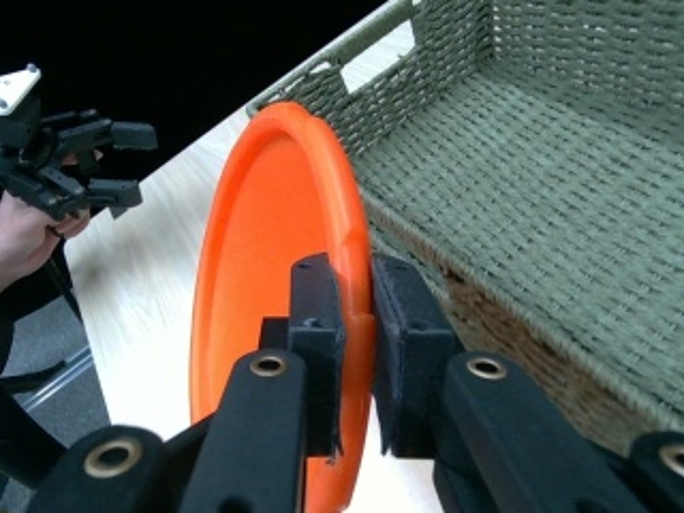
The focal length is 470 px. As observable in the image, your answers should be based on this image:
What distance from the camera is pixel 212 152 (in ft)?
1.90

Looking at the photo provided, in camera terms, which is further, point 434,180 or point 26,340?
point 26,340

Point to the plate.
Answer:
[272, 266]

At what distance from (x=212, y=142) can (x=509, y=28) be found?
36.3 centimetres

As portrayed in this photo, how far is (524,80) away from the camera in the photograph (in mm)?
452

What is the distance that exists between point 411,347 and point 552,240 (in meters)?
0.31

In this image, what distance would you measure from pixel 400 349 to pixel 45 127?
0.45 meters

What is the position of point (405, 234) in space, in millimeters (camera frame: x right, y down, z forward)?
(33, -12, 248)

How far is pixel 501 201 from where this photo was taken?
0.38m

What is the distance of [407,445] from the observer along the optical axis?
0.08m

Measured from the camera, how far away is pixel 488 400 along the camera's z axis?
0.204 ft

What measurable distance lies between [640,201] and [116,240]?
1.702ft

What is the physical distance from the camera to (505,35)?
0.46 m

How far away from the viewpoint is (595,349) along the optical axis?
29.3 cm

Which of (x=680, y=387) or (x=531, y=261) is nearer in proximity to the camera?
(x=680, y=387)

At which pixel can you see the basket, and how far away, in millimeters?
[601,180], 362 millimeters

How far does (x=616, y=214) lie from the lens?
1.122ft

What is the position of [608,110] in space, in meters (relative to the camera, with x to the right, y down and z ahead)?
(0.218, -0.121, 0.399)
